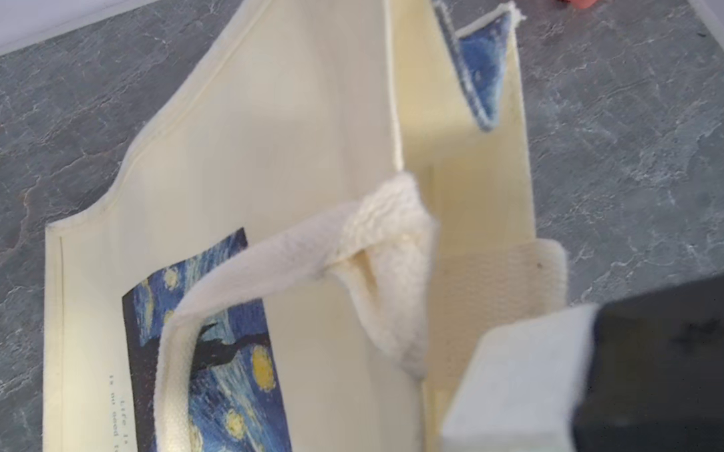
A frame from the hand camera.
Looking at this photo, what's the depth of point (x=73, y=345)?
[A] 20.3 inches
[B] 11.7 inches
[C] 6.8 inches
=> B
does point (x=582, y=110) sit further than 7.7 inches away from the lens
[A] No
[B] Yes
=> B
how far away is point (x=113, y=417) from the camera in this shot
[A] 11.1 inches
[B] 6.9 inches
[C] 4.2 inches
[D] 2.6 inches
=> A
What's the distance from my viewpoint to point (x=183, y=47)?
[A] 16.0 inches
[B] 7.4 inches
[C] 10.9 inches
[D] 5.0 inches
=> A
how far is it point (x=73, y=345) to point (x=183, y=47)
[A] 10.4 inches
[B] 20.4 inches
=> A
